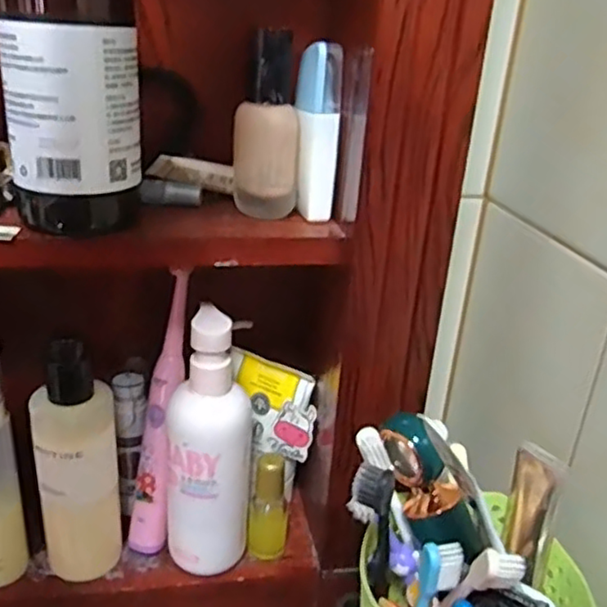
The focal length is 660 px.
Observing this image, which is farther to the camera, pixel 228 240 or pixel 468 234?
pixel 468 234

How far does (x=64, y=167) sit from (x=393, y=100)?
17.5 centimetres

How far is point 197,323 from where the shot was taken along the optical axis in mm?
406

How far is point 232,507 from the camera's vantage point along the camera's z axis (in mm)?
447

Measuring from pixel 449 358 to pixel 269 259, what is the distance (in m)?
0.248

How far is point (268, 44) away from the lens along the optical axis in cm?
37.1

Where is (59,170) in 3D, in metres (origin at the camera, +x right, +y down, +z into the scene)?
(-0.127, -0.069, 0.340)

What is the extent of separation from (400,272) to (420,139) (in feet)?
0.252

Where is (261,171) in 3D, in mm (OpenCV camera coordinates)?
(-25, -79, 395)

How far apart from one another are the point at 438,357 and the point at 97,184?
34.6 centimetres

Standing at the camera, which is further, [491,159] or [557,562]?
[491,159]

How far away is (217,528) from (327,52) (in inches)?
12.36

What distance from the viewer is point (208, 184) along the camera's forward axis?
16.61 inches

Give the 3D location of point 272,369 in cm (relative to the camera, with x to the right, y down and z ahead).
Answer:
(-2.3, 5.0, 49.4)

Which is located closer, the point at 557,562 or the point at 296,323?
the point at 557,562

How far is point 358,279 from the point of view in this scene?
15.22 inches

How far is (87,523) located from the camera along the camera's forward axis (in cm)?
44.1

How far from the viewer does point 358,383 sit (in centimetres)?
41.6

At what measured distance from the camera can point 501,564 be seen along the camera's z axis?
271 mm

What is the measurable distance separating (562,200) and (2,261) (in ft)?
1.148

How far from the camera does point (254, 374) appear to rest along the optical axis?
498 mm

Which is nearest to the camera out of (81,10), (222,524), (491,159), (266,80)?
(81,10)

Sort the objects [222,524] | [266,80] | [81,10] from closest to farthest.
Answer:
1. [81,10]
2. [266,80]
3. [222,524]
